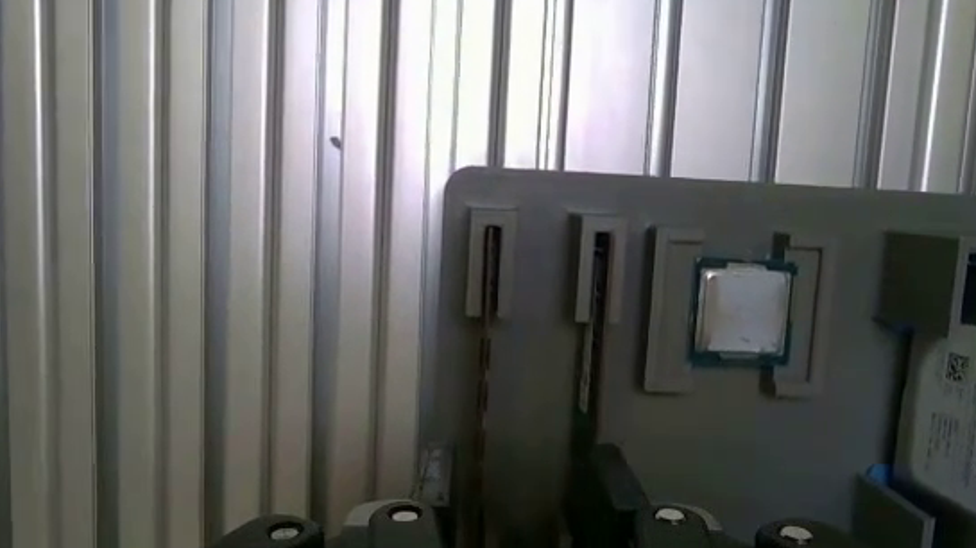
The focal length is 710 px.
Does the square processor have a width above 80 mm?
no
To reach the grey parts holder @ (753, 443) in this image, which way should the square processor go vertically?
down
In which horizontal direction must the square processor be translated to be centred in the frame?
left
